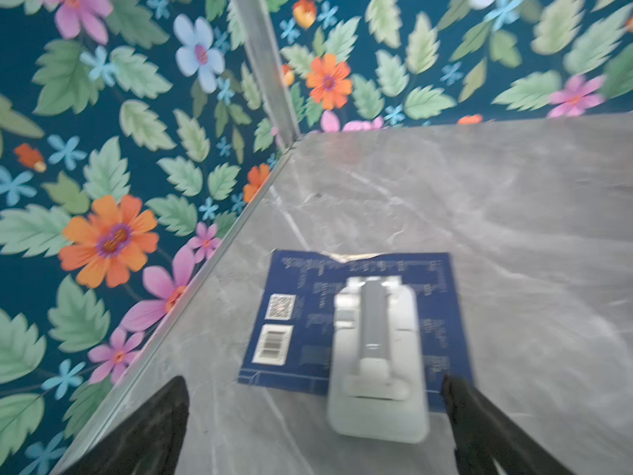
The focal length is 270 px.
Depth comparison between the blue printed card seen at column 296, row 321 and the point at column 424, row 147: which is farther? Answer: the point at column 424, row 147
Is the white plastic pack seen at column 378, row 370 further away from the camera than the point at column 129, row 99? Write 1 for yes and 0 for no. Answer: 0
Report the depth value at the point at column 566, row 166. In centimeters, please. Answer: 30 cm
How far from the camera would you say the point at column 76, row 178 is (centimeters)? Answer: 28 cm
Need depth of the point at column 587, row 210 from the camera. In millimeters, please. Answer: 259 mm
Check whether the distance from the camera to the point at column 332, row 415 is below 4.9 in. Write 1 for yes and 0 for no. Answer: 0
